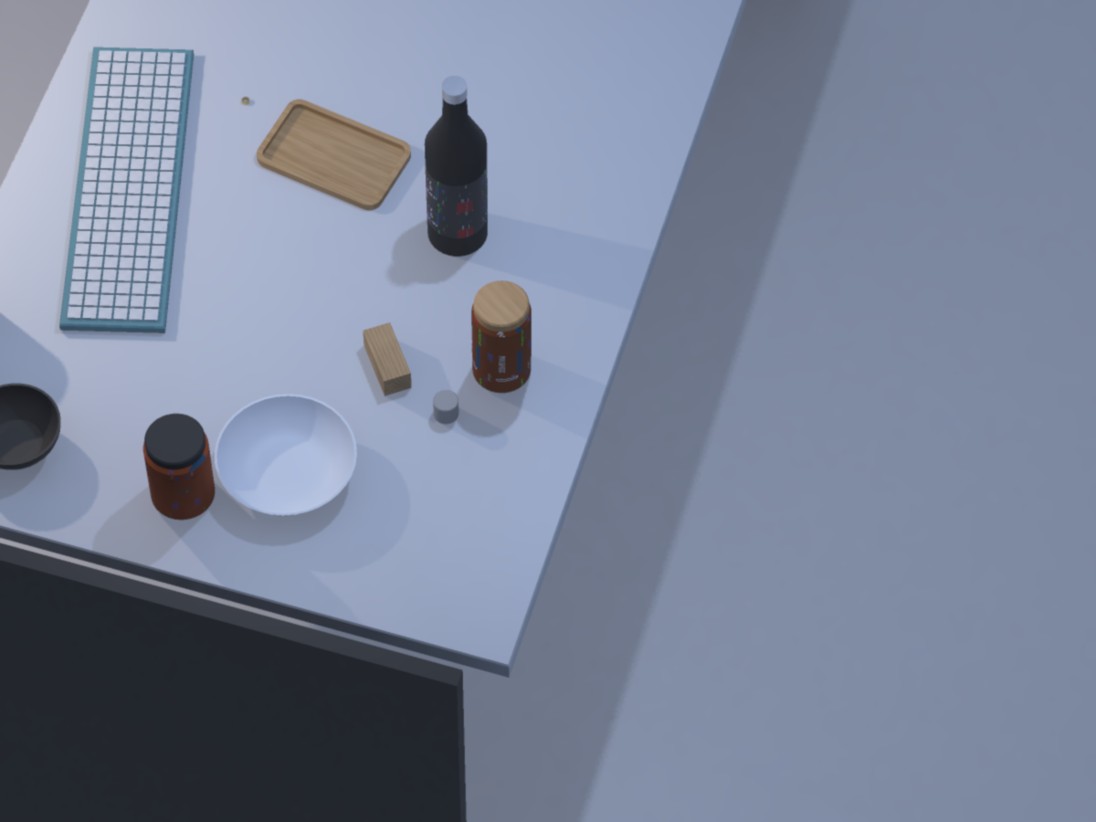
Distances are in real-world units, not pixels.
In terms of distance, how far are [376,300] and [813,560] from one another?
85.4cm

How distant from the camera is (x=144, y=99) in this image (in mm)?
4529

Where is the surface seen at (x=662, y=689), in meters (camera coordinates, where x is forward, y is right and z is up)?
(4.800, 0.156, -0.378)

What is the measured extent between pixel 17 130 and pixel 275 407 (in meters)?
1.197

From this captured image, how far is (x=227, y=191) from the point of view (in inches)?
176.13

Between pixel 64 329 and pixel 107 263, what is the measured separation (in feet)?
0.338

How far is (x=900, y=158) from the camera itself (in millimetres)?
5279

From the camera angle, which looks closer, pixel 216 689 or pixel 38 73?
pixel 216 689

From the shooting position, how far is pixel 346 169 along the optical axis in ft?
14.731

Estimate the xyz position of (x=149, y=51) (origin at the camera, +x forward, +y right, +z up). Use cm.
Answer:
(457.4, -51.6, 46.5)

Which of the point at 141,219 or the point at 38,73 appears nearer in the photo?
the point at 141,219

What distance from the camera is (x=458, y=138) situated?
13.919 feet

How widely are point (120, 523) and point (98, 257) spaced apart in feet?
1.240

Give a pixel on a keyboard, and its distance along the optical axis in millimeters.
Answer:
(127, 191), 4455 millimeters

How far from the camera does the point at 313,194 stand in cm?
447.3

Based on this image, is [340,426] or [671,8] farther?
[671,8]

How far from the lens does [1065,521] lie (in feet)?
16.230

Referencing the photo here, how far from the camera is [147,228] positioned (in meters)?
4.421

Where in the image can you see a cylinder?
(446, 406)
